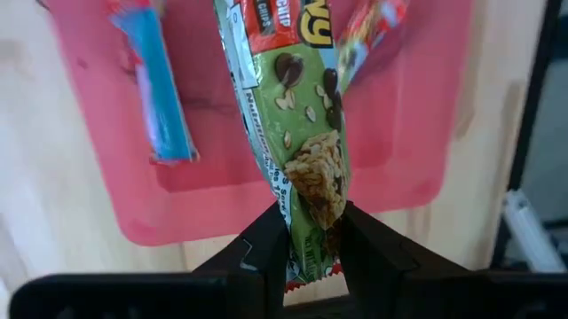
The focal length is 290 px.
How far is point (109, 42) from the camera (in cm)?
21.8
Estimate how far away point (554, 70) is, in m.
0.298
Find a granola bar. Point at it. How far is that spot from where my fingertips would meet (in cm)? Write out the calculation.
Where the fingertips would meet: pixel (313, 212), depth ≈ 11.0 cm
Granola bar: pixel (297, 133), depth ≈ 7.8 cm
Forward = object depth - fingertip depth = 7.8 - 11.0 = -3.2 cm
Right of the fingertips ≈ -0.7 cm
Down from the fingertips ≈ -2.7 cm
Straight-line distance = √(forward² + right² + down²) = √((-3.2)² + (-0.7)² + (-2.7)²) = 4.2 cm
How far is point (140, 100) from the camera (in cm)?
23.7
